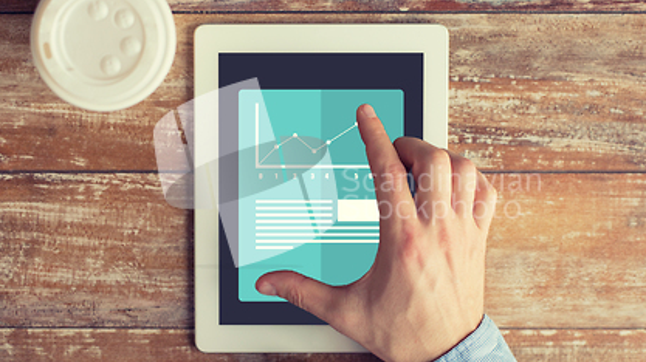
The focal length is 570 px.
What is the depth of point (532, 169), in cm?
42.2
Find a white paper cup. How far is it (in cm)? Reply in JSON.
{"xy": [103, 37], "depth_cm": 37.2}
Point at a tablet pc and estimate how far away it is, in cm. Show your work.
Pixel: (296, 164)
Opposite edges: (228, 350), (349, 25)
Size in the image = sqrt((349 - 228)^2 + (350 - 25)^2) = 347 px
True size: about 25.4 cm
Depth = focal length * true size / size in the image = 570 * 25.4 / 347 = 41.7 cm
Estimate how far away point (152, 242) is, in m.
0.422
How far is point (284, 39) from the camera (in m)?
0.415
